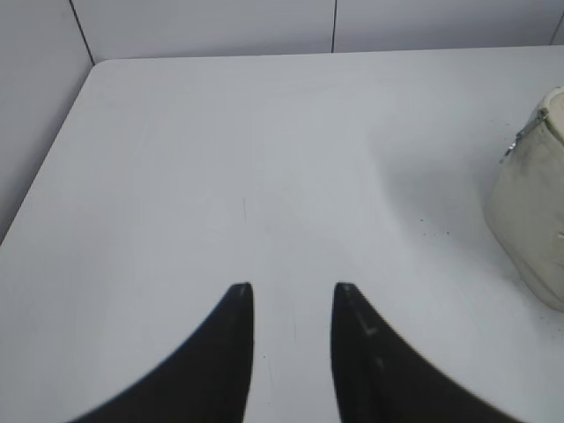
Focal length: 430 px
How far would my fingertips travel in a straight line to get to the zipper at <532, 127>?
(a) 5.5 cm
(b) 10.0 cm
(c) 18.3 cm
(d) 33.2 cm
(d) 33.2 cm
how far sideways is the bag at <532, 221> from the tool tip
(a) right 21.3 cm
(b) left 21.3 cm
(a) right 21.3 cm
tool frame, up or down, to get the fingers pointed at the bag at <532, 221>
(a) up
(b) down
(b) down
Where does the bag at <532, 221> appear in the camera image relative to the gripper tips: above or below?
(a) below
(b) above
(b) above
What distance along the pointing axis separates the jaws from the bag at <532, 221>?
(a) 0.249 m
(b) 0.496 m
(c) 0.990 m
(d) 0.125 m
(a) 0.249 m
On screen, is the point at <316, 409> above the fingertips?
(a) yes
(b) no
(b) no
